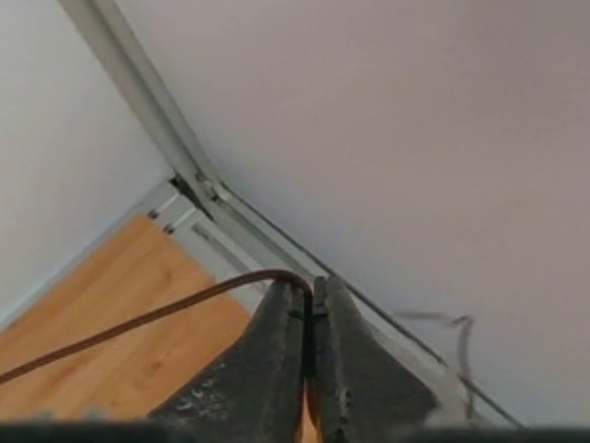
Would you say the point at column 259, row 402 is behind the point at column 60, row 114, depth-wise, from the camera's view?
no

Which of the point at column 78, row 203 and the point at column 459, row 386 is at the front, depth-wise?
the point at column 459, row 386

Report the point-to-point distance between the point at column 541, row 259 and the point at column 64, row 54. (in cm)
44.9 cm

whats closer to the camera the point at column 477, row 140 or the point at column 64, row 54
the point at column 477, row 140

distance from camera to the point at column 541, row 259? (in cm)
39.0 cm

